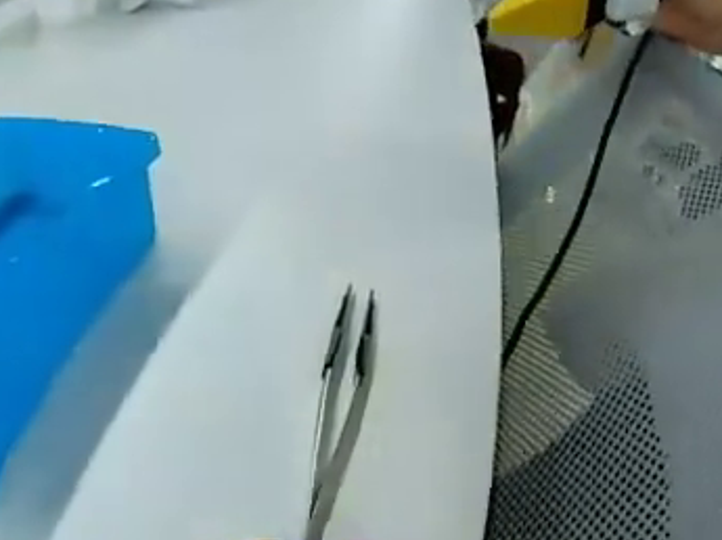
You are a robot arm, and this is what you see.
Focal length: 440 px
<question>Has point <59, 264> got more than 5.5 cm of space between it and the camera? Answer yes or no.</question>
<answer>Yes</answer>
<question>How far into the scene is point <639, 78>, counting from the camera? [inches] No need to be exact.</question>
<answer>9 in, roughly.</answer>
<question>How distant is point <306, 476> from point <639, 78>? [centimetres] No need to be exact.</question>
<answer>Around 31 cm, point to point.</answer>
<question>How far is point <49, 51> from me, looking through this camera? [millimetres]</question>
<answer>Close to 381 mm.</answer>
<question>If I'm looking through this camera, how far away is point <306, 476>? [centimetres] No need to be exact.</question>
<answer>13 cm or so.</answer>
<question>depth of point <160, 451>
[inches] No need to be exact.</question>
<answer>I'd say 5 in.</answer>
